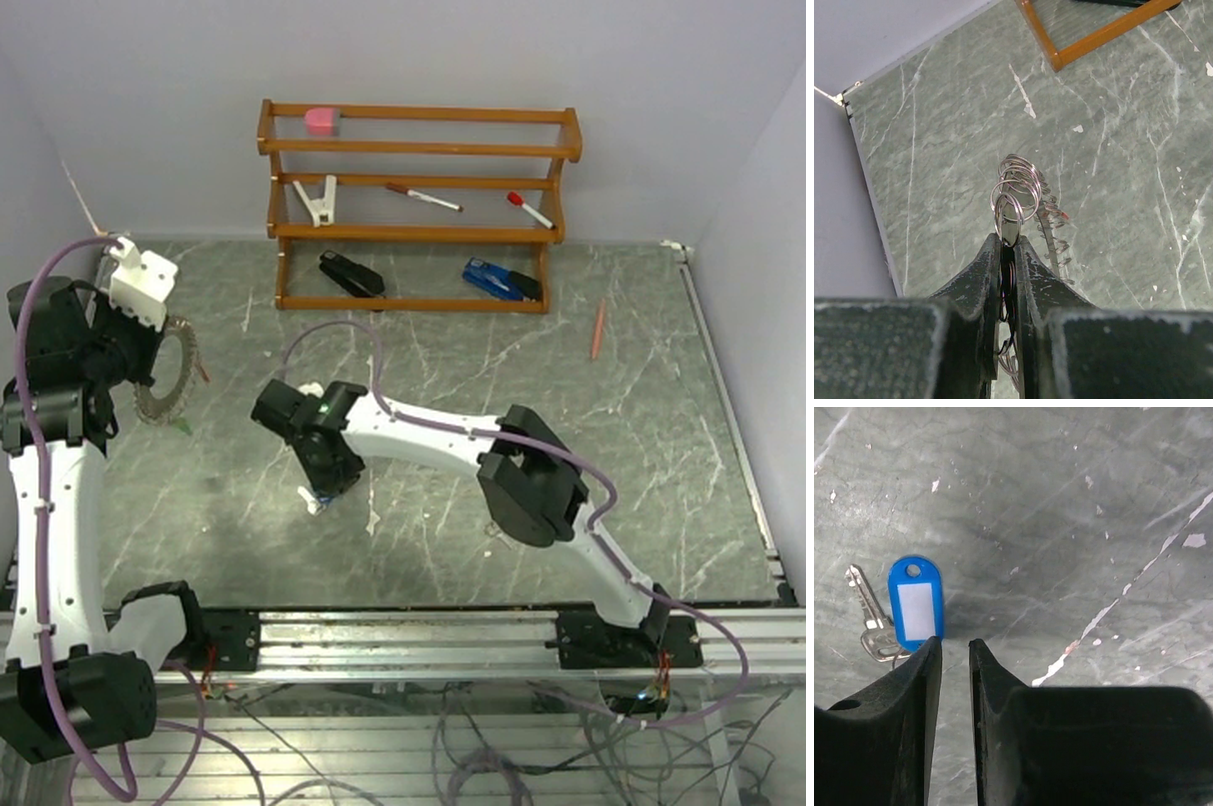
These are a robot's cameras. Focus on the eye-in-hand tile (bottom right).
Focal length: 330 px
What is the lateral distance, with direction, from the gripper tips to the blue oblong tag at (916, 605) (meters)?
0.020 meters to the left.
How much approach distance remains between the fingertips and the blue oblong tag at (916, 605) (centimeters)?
About 1.0 centimeters.
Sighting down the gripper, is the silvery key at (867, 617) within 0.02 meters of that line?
No.
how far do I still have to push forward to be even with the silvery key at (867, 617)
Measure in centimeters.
About 0.9 centimeters.
